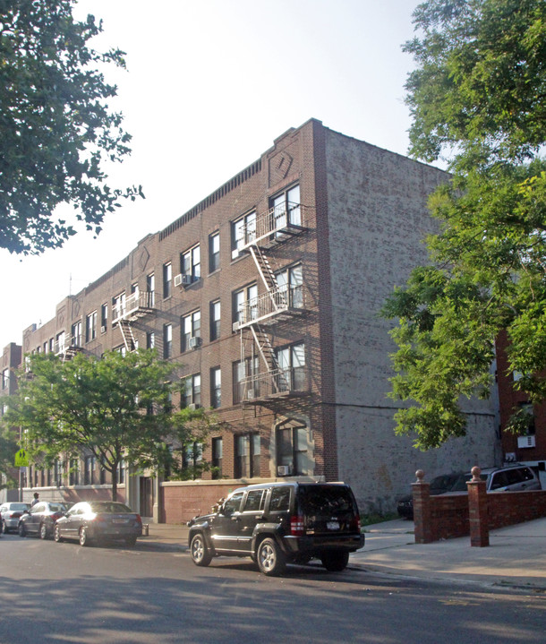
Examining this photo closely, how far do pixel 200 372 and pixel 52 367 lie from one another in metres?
6.63

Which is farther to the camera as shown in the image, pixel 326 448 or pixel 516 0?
pixel 326 448

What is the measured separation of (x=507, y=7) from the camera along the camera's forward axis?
41.3 ft

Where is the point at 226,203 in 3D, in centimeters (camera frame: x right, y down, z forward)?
(-202, -509, 3005)

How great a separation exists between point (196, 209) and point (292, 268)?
28.6 feet

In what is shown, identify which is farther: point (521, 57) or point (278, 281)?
point (278, 281)

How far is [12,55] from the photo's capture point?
1291 centimetres

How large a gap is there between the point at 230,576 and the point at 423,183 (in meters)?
20.0

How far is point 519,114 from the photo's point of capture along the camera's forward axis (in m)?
12.7

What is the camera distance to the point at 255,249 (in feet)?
86.4

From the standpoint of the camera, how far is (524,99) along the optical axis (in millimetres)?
12422

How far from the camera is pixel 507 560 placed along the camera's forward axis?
43.0 feet

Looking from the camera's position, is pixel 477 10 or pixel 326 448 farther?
pixel 326 448

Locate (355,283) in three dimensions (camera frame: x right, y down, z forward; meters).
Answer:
(3.00, -1.39, 25.25)

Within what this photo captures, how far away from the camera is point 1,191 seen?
13352mm

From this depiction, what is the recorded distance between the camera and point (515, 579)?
1122cm

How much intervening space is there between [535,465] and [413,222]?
1038cm

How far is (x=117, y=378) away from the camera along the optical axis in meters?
25.8

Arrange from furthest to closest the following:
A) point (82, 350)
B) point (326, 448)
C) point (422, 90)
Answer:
1. point (82, 350)
2. point (326, 448)
3. point (422, 90)

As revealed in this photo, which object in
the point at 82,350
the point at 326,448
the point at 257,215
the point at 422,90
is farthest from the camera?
the point at 82,350

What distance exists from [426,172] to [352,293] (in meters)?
7.17

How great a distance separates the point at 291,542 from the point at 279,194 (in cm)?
1680

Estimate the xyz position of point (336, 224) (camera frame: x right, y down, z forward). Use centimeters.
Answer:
(231, -352, 2520)
